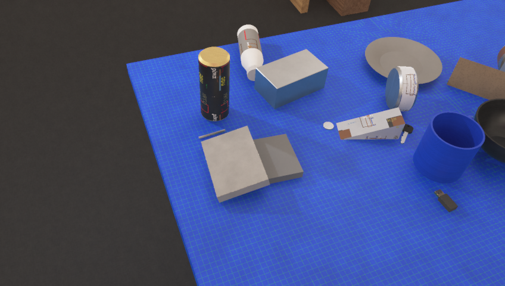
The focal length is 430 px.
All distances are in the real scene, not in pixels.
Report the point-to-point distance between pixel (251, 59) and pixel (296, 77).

10.8 centimetres.

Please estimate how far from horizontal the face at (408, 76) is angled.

16 degrees.

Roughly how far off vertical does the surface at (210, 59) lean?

89 degrees.

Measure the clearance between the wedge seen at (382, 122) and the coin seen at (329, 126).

0.7 centimetres.

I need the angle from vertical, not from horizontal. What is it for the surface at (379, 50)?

66 degrees.

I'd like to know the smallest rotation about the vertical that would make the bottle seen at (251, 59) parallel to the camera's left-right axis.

84 degrees.

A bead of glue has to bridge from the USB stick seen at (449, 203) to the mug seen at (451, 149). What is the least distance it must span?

2.0 centimetres.

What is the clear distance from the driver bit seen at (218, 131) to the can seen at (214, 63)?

2.2 centimetres.

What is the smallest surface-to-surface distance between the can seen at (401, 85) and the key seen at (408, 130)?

2.5 centimetres.

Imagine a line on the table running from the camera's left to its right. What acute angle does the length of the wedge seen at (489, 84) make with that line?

29 degrees.

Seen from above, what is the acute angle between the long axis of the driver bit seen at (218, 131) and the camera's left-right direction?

25 degrees.

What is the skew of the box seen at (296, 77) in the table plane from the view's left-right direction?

34 degrees.

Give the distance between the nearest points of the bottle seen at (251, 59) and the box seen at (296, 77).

0.5 centimetres.

